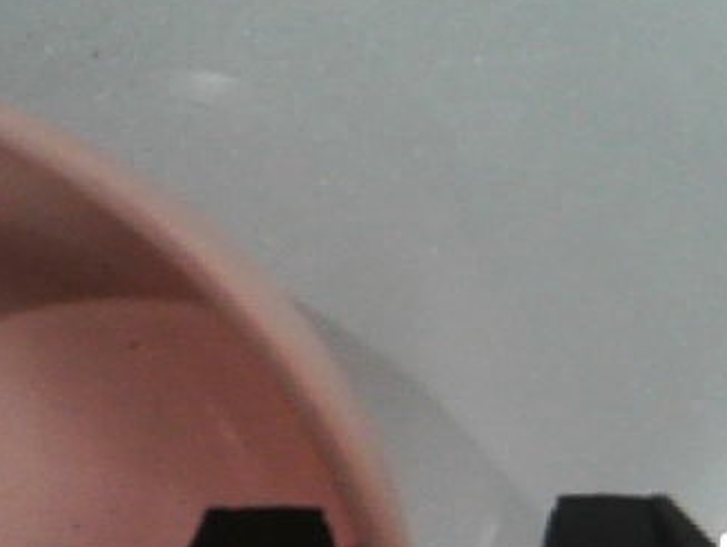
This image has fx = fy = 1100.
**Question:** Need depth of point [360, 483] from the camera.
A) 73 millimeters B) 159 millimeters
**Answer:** B)

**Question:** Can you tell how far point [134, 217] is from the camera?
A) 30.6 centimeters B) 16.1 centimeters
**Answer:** B)

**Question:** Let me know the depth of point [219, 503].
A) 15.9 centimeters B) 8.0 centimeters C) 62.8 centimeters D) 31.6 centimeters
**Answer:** A)

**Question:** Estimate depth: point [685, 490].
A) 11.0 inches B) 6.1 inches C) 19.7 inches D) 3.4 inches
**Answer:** B)

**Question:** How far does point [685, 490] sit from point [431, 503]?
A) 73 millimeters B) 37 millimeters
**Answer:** B)

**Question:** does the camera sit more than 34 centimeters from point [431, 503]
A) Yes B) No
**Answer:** B)

